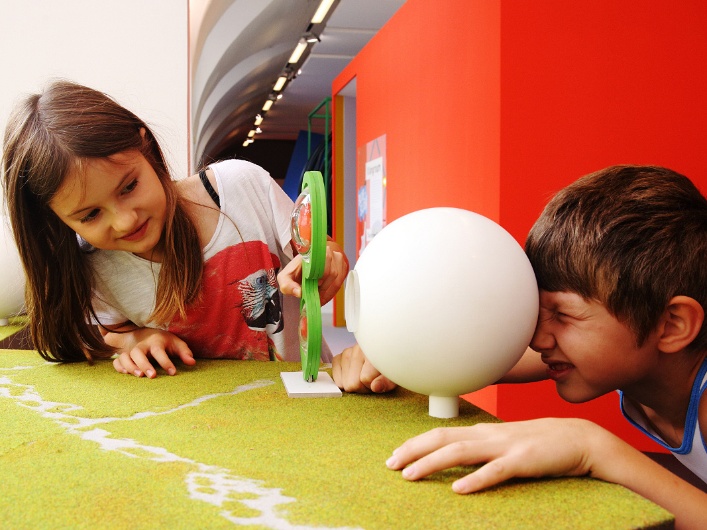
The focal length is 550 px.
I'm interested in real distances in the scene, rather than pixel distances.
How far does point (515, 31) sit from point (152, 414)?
1883 mm

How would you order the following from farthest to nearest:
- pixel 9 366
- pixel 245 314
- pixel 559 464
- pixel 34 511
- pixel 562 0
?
pixel 562 0 → pixel 245 314 → pixel 9 366 → pixel 559 464 → pixel 34 511

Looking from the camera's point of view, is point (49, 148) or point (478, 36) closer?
point (49, 148)

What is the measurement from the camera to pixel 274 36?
5941mm

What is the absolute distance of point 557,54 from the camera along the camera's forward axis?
2028mm

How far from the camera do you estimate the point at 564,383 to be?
811 mm

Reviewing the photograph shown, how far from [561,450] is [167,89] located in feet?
7.67

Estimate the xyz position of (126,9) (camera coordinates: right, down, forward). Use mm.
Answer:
(-1004, -1128, 2364)

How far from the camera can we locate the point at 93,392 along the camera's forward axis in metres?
0.80

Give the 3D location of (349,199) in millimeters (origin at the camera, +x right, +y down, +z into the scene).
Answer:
(-43, -615, 5133)

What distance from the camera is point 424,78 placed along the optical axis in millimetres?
2865

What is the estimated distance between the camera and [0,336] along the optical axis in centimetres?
146

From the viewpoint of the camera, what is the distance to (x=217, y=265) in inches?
46.6

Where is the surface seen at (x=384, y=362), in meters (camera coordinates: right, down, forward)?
(0.04, 0.12, 0.65)

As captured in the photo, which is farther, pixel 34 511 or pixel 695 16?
pixel 695 16

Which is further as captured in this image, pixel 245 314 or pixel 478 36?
pixel 478 36

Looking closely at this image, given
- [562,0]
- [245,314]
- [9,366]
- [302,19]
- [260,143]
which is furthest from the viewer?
[260,143]

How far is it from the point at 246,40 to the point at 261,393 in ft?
19.5

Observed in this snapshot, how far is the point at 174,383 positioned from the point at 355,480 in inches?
17.5

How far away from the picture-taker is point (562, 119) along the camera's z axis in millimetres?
2044

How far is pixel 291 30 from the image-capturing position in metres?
5.65

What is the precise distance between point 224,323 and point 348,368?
0.47 meters

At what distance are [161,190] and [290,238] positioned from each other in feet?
1.02
